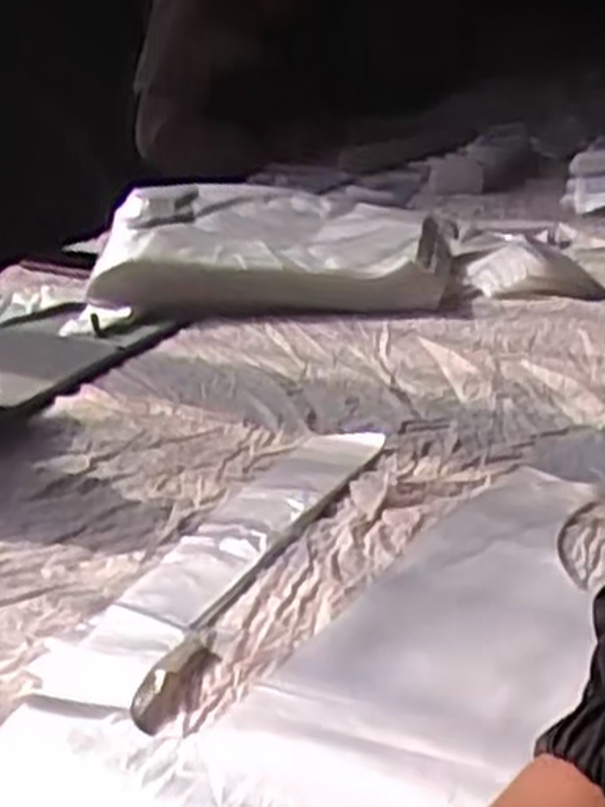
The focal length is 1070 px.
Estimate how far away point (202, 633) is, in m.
0.65
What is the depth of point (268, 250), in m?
1.17
